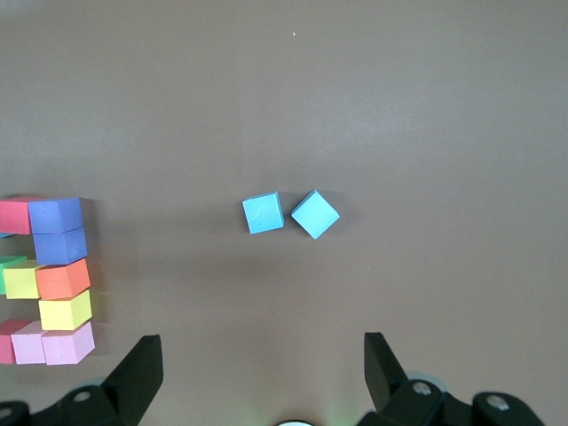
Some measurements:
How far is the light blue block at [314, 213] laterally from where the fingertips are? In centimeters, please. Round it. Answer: 6 right
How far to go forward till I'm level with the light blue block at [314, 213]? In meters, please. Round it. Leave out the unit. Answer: 0.44
